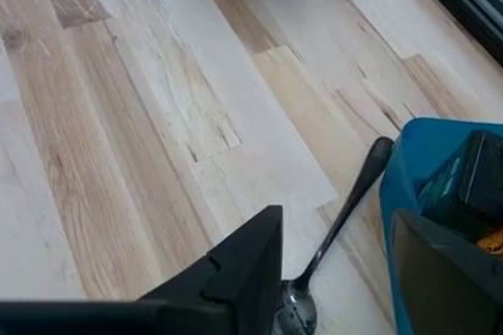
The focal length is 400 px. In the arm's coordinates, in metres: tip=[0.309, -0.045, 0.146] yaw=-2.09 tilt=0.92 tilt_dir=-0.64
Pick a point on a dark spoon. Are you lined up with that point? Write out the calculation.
Dark spoon: at (331, 234)
Where the gripper would land, going straight down: (283, 316)
Offset right in the image ≈ 0.034 m
Offset up in the image ≈ 0.057 m
Image right, in the arm's axes = (cos(yaw), sin(yaw)) = (cos(-2.09), sin(-2.09)) = (-0.496, -0.868)
Image up, in the arm's axes = (-sin(yaw), cos(yaw)) = (0.868, -0.496)
Move = offset right · image right + offset up · image up = 0.034 · (-0.496, -0.868) + 0.057 · (0.868, -0.496) = (0.033, -0.058) m
Target = tip + move = (0.309, -0.045) + (0.033, -0.058) = (0.342, -0.103) m
Distance to move = √(0.033² + (-0.058)²) = 0.067 m
Lined up (within 0.02 m)? 0.067 ≥ 0.02, so no
